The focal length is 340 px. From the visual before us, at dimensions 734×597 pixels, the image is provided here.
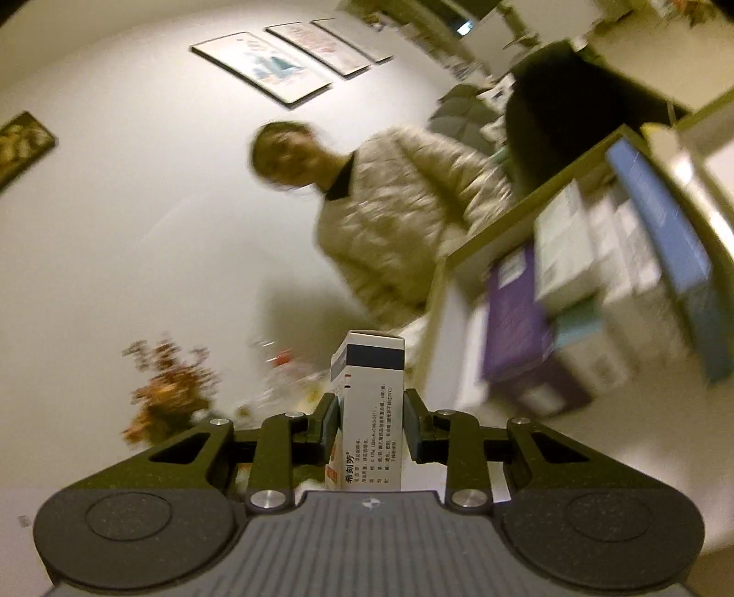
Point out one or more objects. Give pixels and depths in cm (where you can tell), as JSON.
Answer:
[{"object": "cardboard box", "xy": [504, 229], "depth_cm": 31.7}, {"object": "dark blue band", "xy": [375, 357]}, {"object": "pale quilted jacket", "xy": [404, 220], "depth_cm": 69.2}]

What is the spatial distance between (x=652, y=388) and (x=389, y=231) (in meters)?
0.594

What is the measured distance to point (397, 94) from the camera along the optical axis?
2093 millimetres

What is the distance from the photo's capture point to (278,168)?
2.413 feet

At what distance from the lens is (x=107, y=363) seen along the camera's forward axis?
0.662 m

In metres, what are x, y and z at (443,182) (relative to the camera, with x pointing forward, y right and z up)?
(0.692, 0.155, 0.290)

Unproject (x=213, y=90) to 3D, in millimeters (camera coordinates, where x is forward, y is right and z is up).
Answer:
(1161, -701, 1006)

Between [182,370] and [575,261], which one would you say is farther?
[182,370]

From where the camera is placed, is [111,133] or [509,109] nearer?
[509,109]

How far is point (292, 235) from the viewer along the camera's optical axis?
1116 millimetres

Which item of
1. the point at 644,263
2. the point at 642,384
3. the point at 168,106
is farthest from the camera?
the point at 168,106

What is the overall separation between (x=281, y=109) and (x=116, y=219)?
0.947 m

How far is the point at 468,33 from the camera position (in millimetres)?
3074

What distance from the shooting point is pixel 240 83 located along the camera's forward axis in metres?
1.265

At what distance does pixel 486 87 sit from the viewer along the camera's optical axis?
2.578m

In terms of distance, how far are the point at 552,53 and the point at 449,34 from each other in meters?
3.857

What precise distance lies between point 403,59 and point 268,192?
2508mm

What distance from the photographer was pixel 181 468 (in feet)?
0.197
